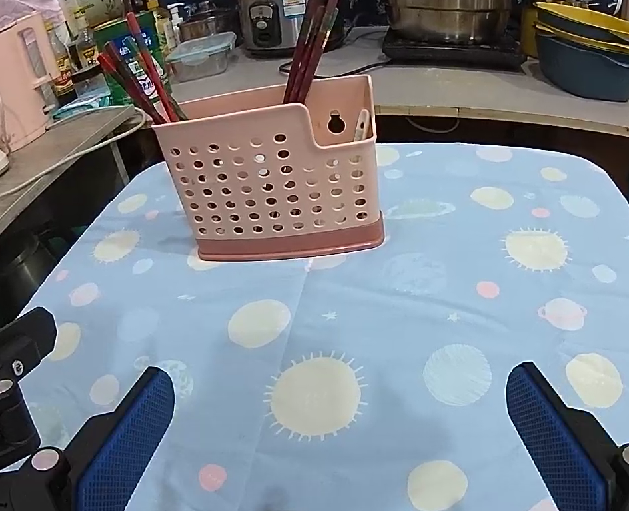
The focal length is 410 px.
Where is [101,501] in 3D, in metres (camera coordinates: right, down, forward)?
(-0.043, 0.048, 0.063)

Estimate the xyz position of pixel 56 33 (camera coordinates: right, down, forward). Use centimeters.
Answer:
(-73.4, -61.6, 86.8)

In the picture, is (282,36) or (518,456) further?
(282,36)

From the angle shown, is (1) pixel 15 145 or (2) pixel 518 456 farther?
(1) pixel 15 145

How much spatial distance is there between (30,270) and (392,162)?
624 millimetres

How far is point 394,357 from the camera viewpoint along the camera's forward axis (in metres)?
0.283

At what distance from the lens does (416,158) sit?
500 mm

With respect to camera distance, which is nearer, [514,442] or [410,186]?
[514,442]

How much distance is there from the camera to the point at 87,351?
1.086 feet

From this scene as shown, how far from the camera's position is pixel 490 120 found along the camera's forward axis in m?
0.563

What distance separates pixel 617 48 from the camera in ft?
1.538

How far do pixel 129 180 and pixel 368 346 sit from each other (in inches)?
26.42

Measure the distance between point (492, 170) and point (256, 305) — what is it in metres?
0.321

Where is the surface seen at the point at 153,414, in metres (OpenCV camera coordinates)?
(-0.040, 0.039, 0.091)

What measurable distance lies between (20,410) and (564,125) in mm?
667

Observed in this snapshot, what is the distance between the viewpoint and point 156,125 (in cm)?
31.9

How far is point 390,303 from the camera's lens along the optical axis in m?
0.322

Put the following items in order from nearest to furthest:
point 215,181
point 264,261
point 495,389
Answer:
1. point 495,389
2. point 215,181
3. point 264,261

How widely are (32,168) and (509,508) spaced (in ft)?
2.359

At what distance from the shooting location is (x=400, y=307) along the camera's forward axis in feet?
1.039

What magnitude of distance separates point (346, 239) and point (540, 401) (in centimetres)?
30.3

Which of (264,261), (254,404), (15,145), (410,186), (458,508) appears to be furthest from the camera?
(15,145)

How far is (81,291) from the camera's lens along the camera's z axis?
1.301 feet
